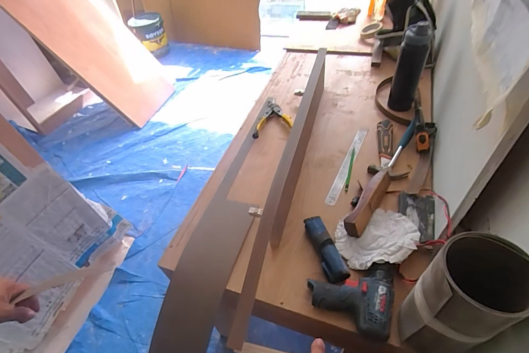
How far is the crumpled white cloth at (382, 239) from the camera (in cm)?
67.8
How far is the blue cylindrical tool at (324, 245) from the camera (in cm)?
67.6
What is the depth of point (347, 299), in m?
0.569
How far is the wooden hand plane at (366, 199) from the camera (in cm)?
73.5
